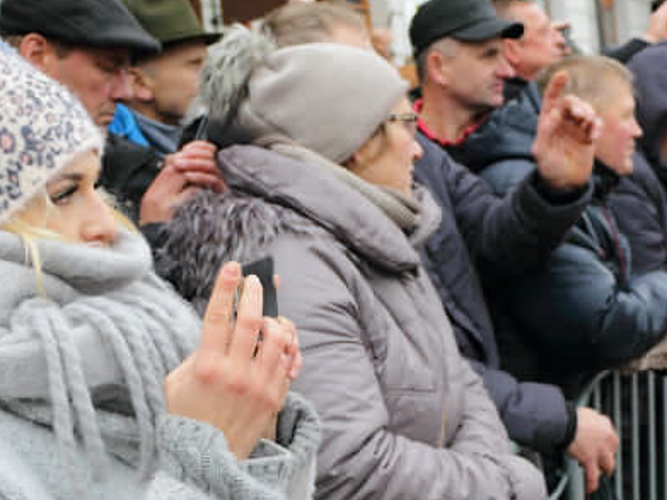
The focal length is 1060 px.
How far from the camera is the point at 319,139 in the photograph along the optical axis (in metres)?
2.22

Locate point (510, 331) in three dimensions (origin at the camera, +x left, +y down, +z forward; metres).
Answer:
(-0.51, 0.24, 3.07)

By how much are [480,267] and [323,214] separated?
995 millimetres

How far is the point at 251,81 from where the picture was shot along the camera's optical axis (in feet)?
7.54

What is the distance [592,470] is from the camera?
250 cm

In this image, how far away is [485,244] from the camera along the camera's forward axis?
285 centimetres

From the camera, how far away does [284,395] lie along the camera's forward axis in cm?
133

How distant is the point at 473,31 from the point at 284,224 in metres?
1.73

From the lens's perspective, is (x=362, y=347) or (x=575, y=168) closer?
(x=362, y=347)

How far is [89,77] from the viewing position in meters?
3.06

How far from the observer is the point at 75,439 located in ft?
4.29

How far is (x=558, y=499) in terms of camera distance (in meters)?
2.74

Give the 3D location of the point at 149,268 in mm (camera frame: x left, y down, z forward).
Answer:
(257, 26, 1472)

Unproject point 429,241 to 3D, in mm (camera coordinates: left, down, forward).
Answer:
(-235, -20, 2653)

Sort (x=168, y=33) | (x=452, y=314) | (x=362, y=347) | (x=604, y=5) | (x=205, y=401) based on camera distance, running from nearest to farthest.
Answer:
(x=205, y=401) → (x=362, y=347) → (x=452, y=314) → (x=168, y=33) → (x=604, y=5)

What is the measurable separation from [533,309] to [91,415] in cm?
190

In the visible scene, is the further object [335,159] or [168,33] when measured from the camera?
[168,33]

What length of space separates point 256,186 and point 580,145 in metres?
0.97

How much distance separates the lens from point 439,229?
2683mm

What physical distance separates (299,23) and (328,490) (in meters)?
1.31

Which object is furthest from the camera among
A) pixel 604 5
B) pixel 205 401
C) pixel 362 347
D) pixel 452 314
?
pixel 604 5

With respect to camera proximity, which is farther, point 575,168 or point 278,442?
point 575,168

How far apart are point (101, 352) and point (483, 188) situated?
1.88 meters
